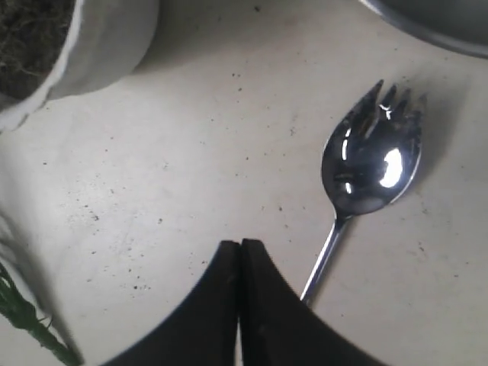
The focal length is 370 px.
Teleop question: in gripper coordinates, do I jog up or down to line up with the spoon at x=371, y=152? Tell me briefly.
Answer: The gripper should go up.
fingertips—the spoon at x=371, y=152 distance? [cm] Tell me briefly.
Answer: My estimate: 7.7 cm.
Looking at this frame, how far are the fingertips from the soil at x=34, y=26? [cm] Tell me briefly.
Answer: My estimate: 12.3 cm.
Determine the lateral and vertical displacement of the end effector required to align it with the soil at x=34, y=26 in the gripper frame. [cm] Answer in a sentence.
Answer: It's 8.1 cm left and 7.2 cm up in the gripper's frame.
